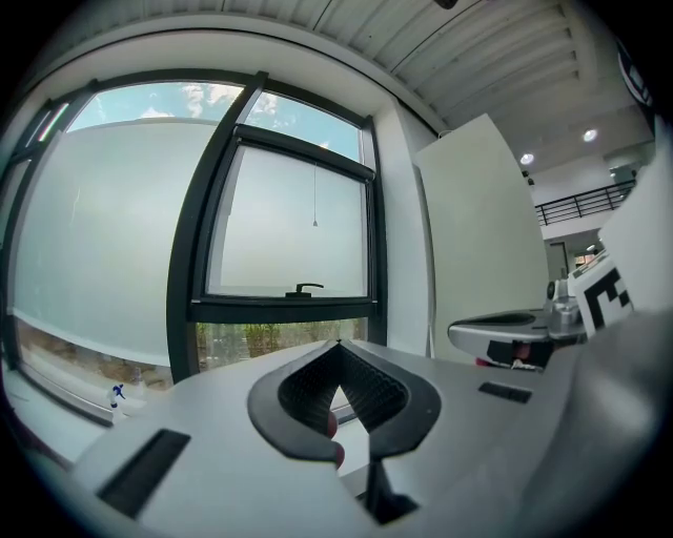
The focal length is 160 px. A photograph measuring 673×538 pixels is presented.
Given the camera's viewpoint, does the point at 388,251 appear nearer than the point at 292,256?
No

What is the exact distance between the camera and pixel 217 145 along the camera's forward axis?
1.603 feet

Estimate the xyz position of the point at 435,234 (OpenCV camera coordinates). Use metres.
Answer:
(0.430, -0.139, 0.620)

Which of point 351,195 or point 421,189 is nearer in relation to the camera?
point 421,189

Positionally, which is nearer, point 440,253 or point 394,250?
point 440,253

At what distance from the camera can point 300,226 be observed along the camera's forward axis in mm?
770

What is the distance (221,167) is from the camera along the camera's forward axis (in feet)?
1.73

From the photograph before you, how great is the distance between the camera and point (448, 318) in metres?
0.54

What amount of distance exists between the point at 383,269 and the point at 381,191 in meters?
0.50

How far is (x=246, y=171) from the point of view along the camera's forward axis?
656 mm

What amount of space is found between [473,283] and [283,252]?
2.600 ft

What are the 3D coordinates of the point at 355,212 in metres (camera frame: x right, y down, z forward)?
(0.118, -0.338, 0.959)

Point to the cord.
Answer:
(313, 193)

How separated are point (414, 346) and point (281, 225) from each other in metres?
0.85

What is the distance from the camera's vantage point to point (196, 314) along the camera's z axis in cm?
45.3

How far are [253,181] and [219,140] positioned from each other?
0.840 ft

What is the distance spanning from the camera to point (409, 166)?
0.74 meters

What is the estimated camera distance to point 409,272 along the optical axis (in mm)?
732
